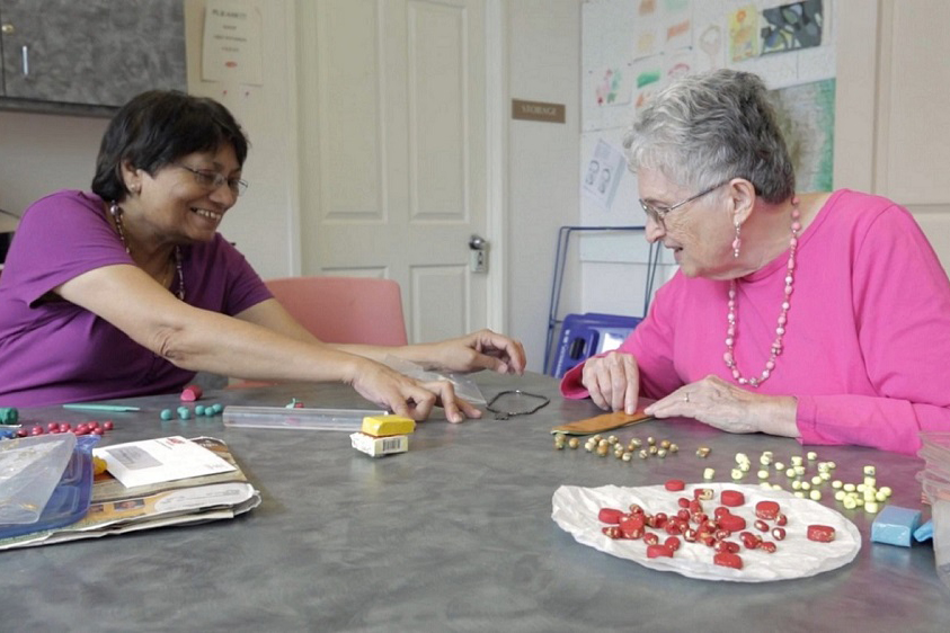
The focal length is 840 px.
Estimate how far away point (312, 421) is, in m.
1.303
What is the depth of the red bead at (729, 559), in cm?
71.3
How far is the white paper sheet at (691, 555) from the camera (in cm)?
78.3
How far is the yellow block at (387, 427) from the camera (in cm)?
114.9
